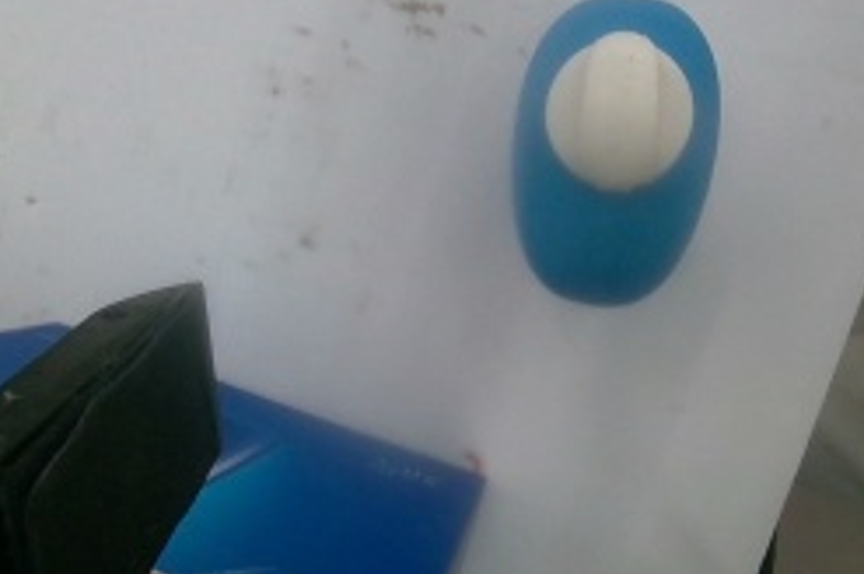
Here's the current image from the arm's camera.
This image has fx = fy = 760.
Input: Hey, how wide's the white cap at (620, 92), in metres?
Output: 0.032 metres
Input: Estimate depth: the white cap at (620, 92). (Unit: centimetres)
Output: 16.5 centimetres
